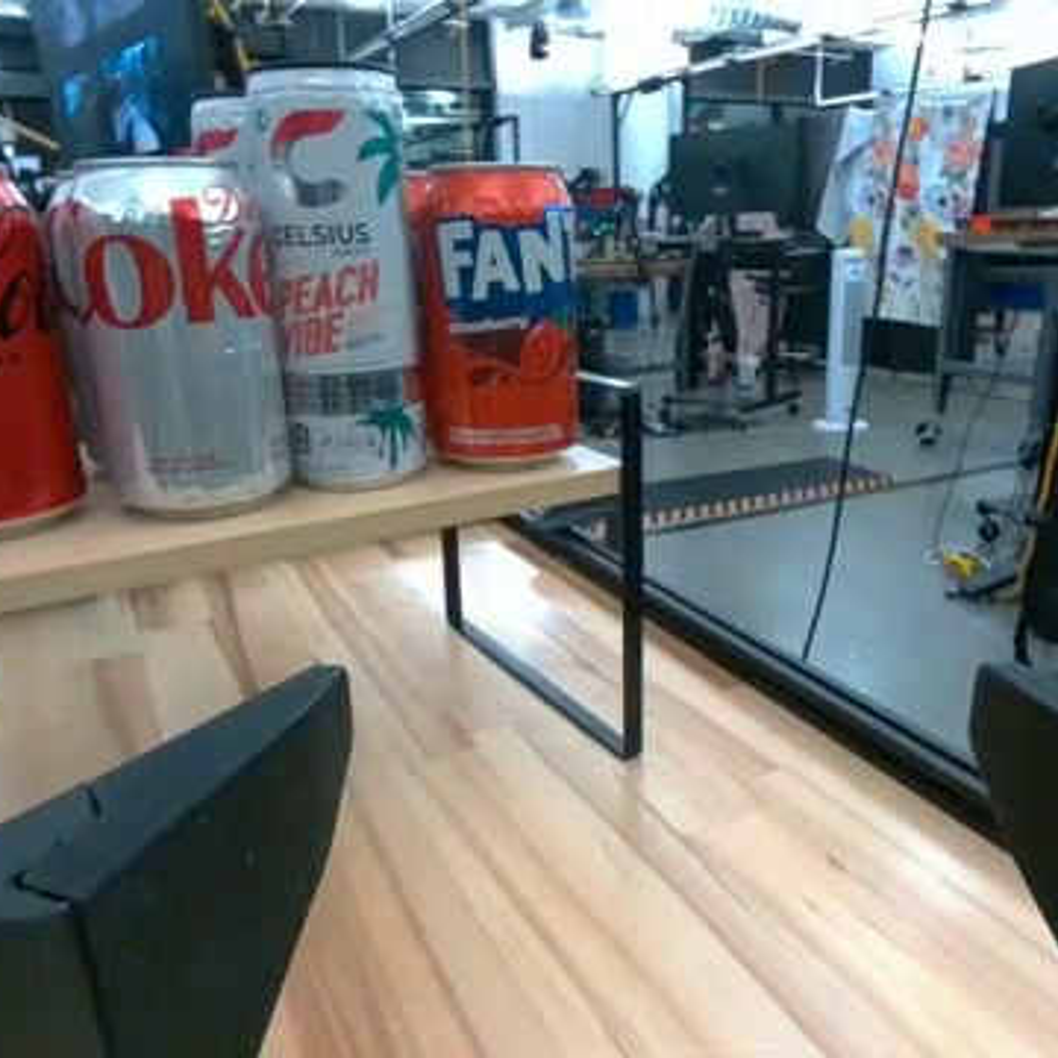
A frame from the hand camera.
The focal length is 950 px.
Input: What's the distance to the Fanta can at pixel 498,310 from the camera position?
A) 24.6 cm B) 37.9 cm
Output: B
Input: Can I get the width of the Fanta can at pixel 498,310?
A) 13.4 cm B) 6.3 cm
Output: B
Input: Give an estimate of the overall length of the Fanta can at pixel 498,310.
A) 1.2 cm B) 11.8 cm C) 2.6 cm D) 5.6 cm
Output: B
